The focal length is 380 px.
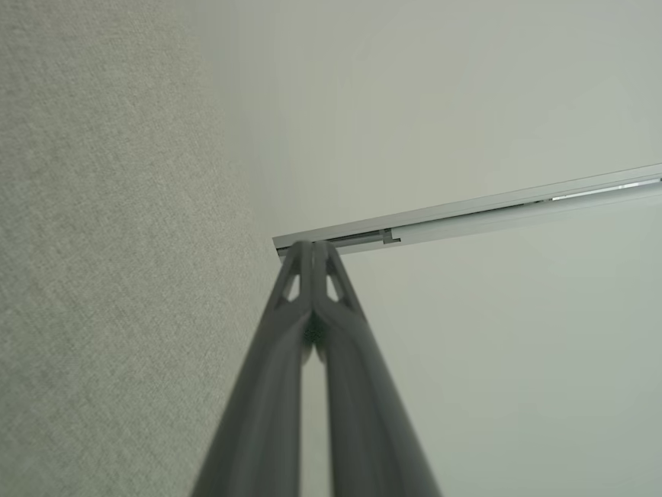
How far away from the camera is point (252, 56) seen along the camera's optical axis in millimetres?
607

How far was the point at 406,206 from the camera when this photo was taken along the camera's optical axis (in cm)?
71.1

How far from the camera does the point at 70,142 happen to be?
175mm

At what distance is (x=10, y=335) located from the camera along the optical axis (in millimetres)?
138

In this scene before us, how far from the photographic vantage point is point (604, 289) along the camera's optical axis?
75.6 centimetres

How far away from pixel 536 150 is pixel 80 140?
674mm

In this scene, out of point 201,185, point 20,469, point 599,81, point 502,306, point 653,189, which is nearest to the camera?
point 20,469

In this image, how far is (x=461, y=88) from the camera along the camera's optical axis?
0.604 metres

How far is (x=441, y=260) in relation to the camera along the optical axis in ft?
2.506

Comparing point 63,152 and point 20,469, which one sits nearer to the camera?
point 20,469

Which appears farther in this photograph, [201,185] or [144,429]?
[201,185]

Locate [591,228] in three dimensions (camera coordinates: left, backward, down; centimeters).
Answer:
(-48.6, -70.0, -3.7)

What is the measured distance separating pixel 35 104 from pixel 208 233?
14.0cm

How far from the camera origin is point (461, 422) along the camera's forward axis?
38.24 inches

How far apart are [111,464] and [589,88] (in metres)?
0.749

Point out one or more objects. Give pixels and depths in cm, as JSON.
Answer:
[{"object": "metal rail", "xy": [544, 199], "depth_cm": 67.9}]

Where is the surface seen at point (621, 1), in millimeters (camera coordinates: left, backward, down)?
(-429, -520, -363)

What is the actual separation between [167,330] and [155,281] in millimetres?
30
